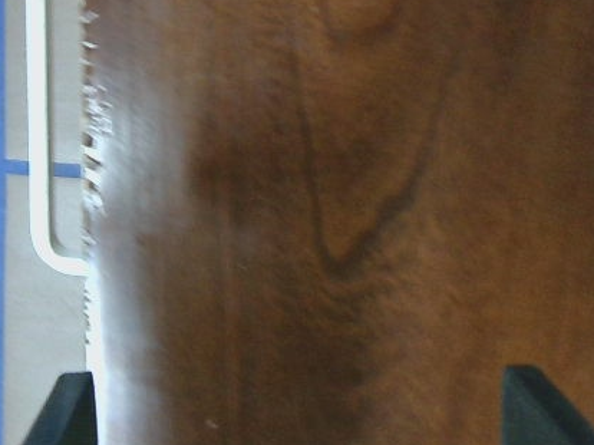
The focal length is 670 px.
Operator: Give me the side offset to the white handle seen at (45,241), measured from the fingertips.
1: 15.7 centimetres to the left 2: 15.7 centimetres to the right
Robot: 1
